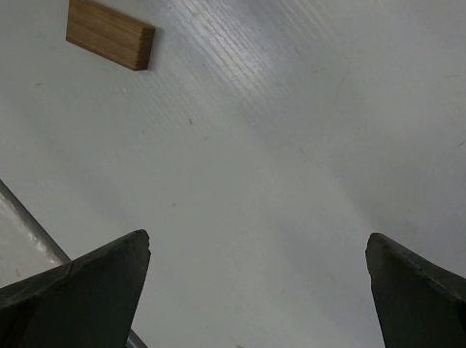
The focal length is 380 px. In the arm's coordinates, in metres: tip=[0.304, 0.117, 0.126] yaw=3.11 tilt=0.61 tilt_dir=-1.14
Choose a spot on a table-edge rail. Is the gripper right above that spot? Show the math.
Table-edge rail: pixel (11, 210)
Where the gripper would land: (316, 166)
Error right in the picture ≈ -0.290 m
Error up in the picture ≈ -0.065 m
Picture right, in the arm's axes = (cos(yaw), sin(yaw)) = (cos(3.11), sin(3.11)) = (-1.000, 0.032)
Picture up, in the arm's axes = (-sin(yaw), cos(yaw)) = (-0.032, -1.000)
Move = error right × picture right + error up × picture up = -0.290 × (-1.000, 0.032) + (-0.065) × (-0.032, -1.000) = (0.292, 0.056) m
Target = tip + move = (0.304, 0.117) + (0.292, 0.056) = (0.596, 0.173) m
Length of the move = √(0.292² + 0.056²) = 0.297 m
Lined up (within 0.02 m)? 0.297 ≥ 0.02, so no
